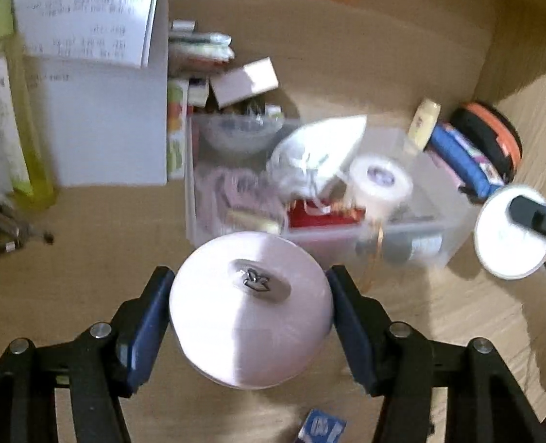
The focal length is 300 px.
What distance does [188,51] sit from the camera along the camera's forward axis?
23.2cm

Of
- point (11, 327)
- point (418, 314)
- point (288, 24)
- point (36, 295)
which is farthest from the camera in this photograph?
point (288, 24)

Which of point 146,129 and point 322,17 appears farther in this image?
point 322,17

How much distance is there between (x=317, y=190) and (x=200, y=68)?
0.158m

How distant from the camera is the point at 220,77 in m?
0.291

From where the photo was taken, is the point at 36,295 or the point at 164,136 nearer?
the point at 36,295

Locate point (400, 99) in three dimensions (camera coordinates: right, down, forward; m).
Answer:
(0.220, -0.201, 0.444)

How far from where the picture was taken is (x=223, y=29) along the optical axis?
1.015ft

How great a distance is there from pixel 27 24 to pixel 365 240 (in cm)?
31.0

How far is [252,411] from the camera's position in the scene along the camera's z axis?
0.540ft

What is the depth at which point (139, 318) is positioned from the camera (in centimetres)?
8.1

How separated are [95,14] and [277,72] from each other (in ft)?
0.883

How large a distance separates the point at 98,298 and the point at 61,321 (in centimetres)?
3.6

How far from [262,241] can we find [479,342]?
8.3cm

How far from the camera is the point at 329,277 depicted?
0.377 feet

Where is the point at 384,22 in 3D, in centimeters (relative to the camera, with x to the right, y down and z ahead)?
(16.9, -28.4, 34.2)

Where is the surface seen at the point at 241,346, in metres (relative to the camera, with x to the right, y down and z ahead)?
(-0.009, 0.038, 0.085)

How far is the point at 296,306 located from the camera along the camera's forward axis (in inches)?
3.73

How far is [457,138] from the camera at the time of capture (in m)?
0.416

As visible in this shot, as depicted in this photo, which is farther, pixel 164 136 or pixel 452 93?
pixel 452 93

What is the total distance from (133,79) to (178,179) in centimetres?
12.4

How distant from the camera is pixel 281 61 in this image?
14.13 inches

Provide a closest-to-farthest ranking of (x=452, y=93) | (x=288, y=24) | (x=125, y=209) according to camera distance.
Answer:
(x=125, y=209), (x=288, y=24), (x=452, y=93)
